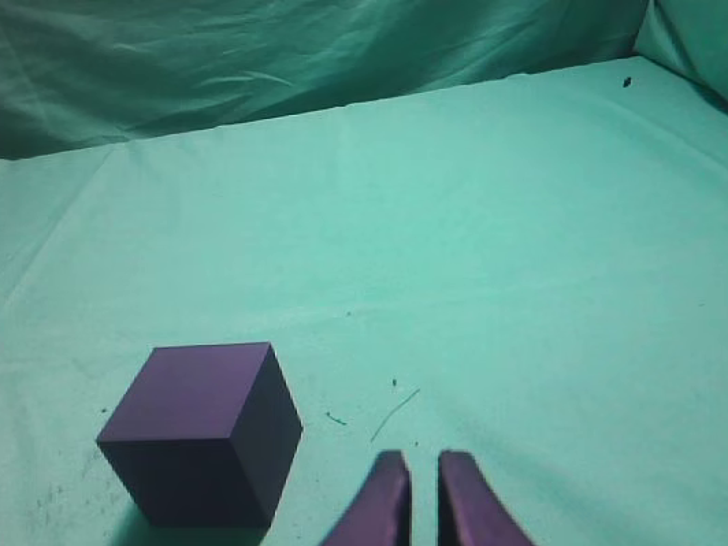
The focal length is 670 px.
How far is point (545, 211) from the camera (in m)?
0.441
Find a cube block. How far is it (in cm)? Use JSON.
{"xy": [201, 431], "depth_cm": 24.6}
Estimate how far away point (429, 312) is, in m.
0.375
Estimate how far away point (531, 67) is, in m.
0.672
